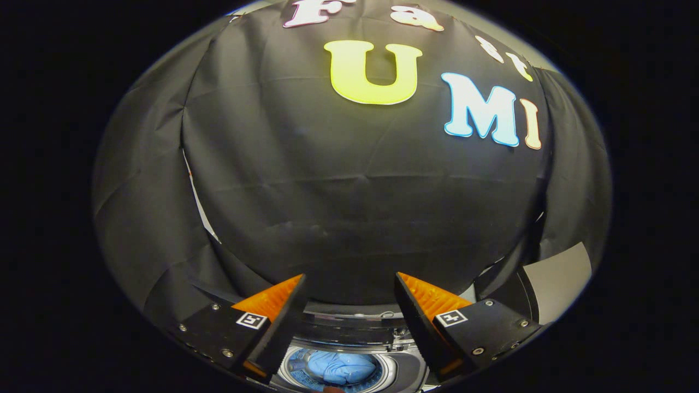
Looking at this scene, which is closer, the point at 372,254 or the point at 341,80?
the point at 341,80

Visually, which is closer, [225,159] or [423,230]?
[225,159]

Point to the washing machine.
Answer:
(350, 336)

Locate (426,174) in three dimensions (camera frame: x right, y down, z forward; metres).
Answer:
(0.255, -0.118, 0.589)

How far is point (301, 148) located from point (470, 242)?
871mm

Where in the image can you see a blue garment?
(334, 367)

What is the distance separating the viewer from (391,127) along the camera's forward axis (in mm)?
515

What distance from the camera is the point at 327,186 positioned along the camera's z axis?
58.5cm

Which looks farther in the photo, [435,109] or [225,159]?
[435,109]

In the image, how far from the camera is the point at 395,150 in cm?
55.0

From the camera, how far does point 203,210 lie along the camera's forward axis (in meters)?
0.462

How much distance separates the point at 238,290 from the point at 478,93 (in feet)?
4.418

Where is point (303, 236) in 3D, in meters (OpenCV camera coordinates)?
(-0.189, 0.141, 0.645)

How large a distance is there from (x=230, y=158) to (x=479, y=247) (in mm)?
1169

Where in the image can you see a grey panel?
(560,275)

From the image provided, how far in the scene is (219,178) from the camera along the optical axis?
1.450 ft

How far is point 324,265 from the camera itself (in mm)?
729

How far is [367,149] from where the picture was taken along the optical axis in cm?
54.3

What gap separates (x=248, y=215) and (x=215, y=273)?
0.312 m

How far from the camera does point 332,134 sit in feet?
1.668
